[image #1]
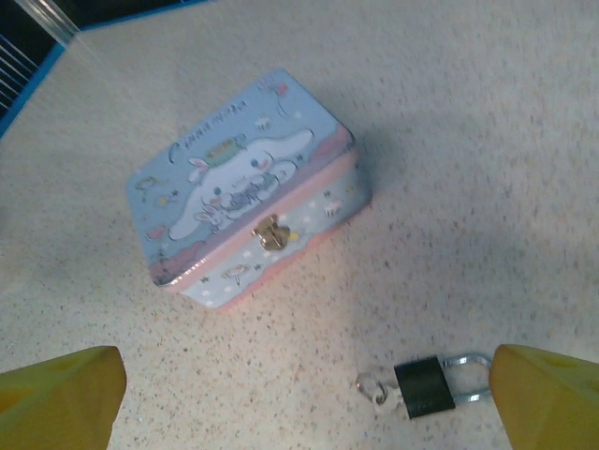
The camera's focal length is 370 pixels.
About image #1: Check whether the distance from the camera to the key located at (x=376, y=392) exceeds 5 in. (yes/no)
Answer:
Yes.
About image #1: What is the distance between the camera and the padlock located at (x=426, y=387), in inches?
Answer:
8.7 in.
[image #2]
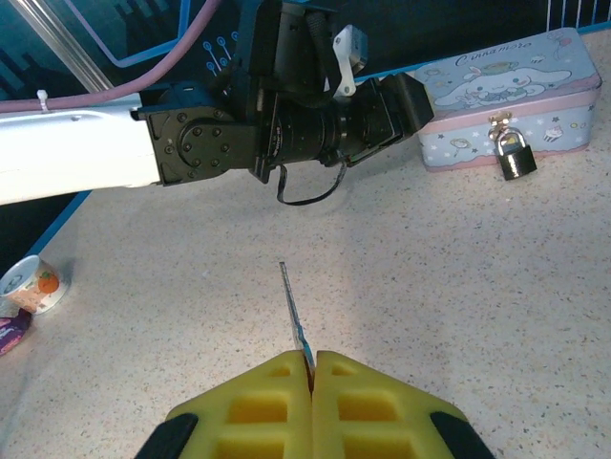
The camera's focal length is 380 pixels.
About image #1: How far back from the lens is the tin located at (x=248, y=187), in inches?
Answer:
10.4 in.
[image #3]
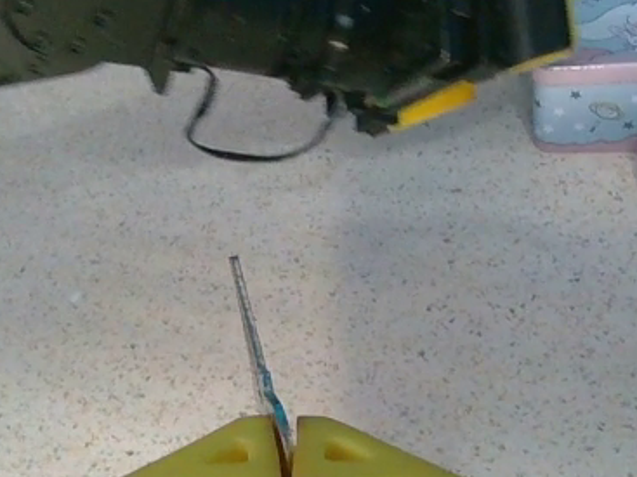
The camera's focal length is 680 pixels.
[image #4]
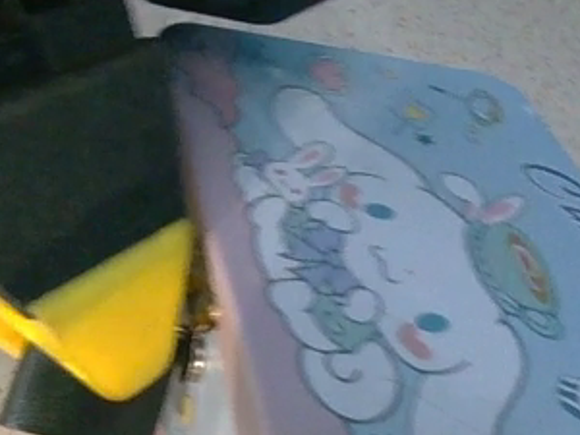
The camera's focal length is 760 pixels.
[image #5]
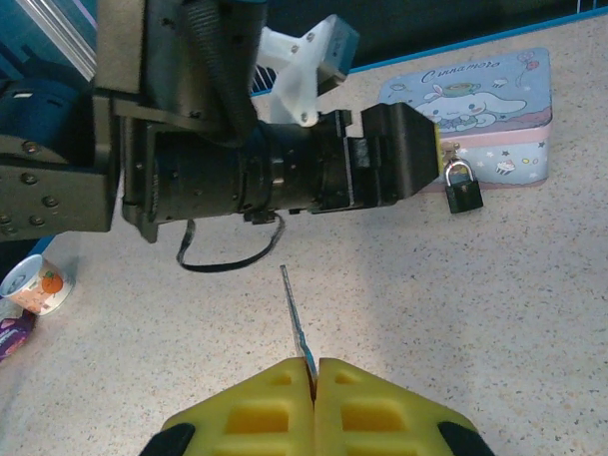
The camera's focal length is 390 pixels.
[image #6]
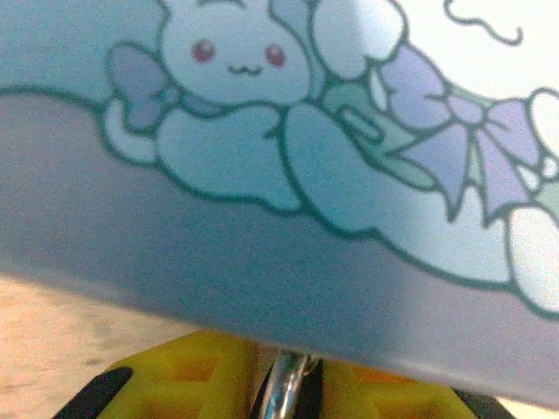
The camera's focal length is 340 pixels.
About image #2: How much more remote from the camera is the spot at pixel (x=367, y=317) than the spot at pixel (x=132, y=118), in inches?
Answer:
4.7 in.
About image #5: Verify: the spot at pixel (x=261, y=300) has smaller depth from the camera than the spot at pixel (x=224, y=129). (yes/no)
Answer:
No.
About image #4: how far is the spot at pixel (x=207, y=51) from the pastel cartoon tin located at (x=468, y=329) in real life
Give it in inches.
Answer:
3.9 in.
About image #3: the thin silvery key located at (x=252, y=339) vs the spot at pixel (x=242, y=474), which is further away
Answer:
The thin silvery key located at (x=252, y=339).
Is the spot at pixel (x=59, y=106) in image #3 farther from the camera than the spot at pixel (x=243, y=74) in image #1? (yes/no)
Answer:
Yes.
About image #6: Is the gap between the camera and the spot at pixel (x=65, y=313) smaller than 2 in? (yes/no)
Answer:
No.
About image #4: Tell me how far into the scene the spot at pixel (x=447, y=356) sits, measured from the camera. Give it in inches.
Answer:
6.1 in.
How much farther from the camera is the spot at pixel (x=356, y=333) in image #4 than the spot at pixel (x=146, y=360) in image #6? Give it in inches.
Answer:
3.4 in.
